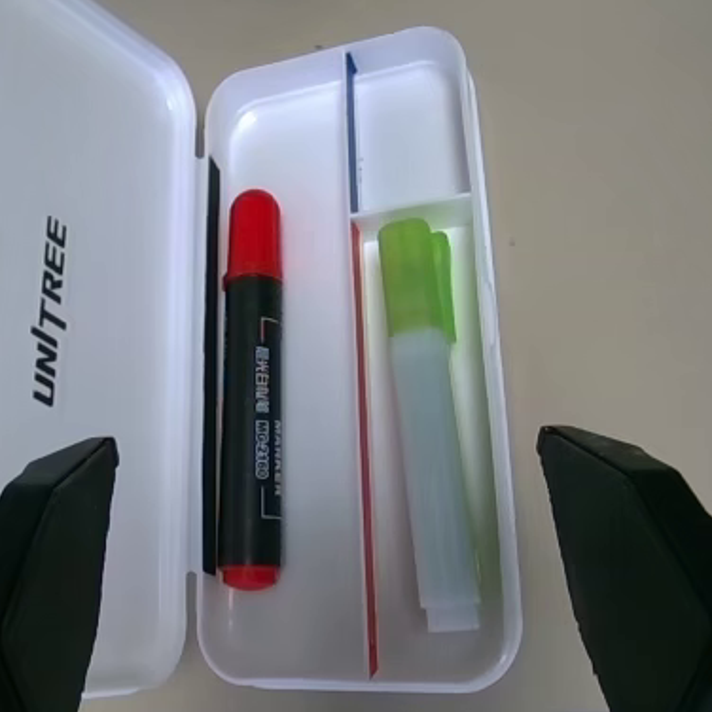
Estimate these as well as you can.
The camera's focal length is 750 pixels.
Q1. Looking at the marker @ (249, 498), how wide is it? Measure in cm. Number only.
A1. 1.6

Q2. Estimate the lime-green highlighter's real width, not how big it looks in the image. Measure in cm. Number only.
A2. 1.4

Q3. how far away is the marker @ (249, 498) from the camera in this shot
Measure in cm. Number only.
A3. 20.3

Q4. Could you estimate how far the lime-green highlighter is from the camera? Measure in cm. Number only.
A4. 20.2

